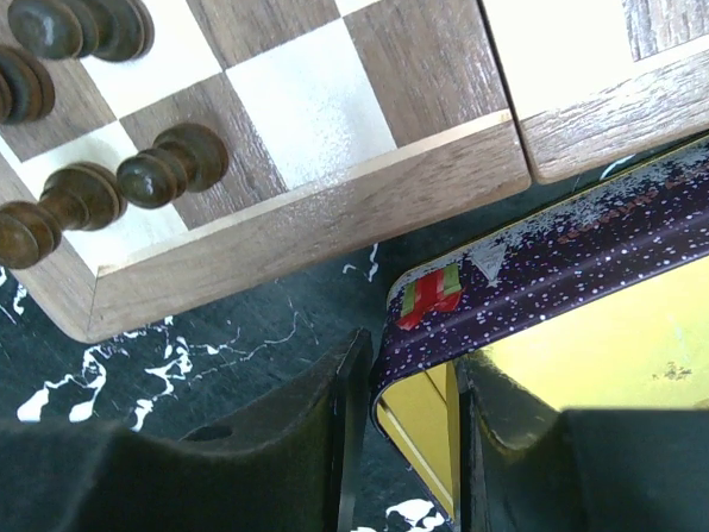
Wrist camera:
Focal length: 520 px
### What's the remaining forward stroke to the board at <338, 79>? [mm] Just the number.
27

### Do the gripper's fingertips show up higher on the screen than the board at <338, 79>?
no

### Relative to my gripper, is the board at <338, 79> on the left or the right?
left

